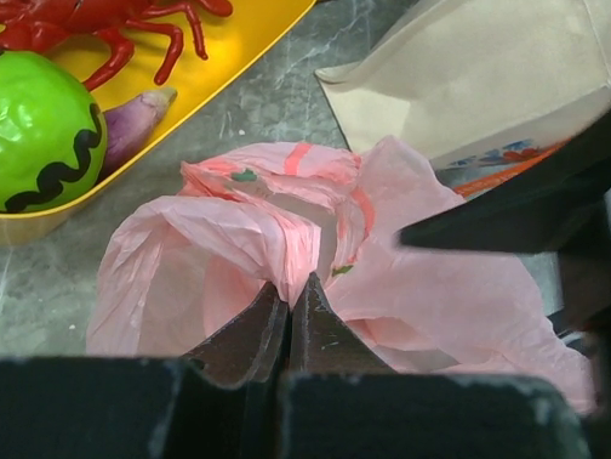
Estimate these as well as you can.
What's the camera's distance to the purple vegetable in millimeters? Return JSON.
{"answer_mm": 331}
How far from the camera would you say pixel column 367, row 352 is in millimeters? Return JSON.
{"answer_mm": 83}
